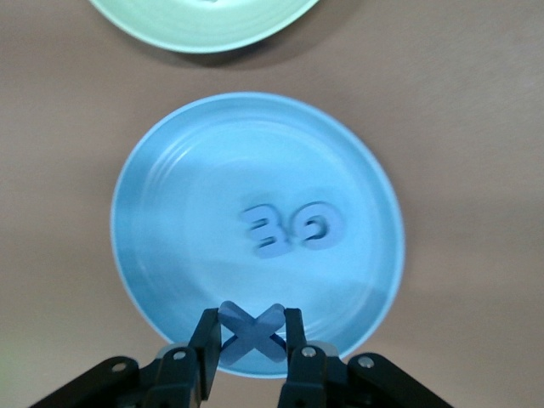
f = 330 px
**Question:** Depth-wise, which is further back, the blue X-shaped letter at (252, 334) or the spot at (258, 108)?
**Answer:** spot at (258, 108)

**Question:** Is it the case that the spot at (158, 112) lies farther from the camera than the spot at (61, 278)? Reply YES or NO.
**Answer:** NO

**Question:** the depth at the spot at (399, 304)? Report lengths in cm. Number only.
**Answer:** 23.9

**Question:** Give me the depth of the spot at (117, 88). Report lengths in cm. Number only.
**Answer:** 24.5

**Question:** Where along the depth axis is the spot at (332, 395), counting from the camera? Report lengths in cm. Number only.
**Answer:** 10.5

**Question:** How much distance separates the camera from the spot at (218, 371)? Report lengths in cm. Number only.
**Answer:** 27.9

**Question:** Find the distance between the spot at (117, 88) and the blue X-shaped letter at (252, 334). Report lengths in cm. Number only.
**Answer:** 20.5

